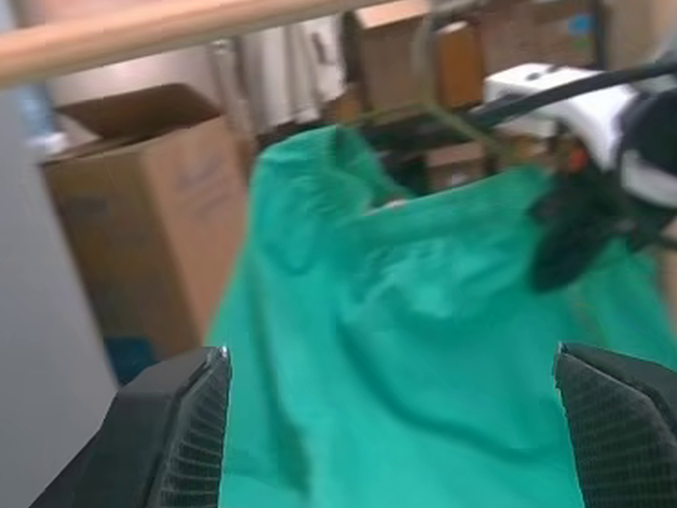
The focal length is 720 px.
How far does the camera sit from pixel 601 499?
0.292ft

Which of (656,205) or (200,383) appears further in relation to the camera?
(656,205)

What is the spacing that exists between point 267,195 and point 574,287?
0.176 meters

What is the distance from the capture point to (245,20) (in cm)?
35.8

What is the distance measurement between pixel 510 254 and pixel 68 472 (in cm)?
34.0

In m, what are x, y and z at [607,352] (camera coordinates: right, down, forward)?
(0.035, 0.013, 0.094)

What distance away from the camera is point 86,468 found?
6.9cm

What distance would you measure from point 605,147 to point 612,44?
12.5 centimetres

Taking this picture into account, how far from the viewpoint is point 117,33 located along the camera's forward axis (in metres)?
0.346

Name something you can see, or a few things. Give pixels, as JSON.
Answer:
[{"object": "shorts", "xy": [443, 410]}]

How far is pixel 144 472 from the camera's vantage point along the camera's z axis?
68 millimetres

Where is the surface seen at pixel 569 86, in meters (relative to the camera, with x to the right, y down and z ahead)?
(0.104, -0.075, 0.327)

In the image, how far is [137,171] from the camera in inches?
38.91

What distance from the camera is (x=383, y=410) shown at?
0.413 m

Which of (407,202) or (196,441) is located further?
(407,202)

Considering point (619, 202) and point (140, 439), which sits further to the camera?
point (619, 202)

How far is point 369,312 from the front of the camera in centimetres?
40.9

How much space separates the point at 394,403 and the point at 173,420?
348 mm
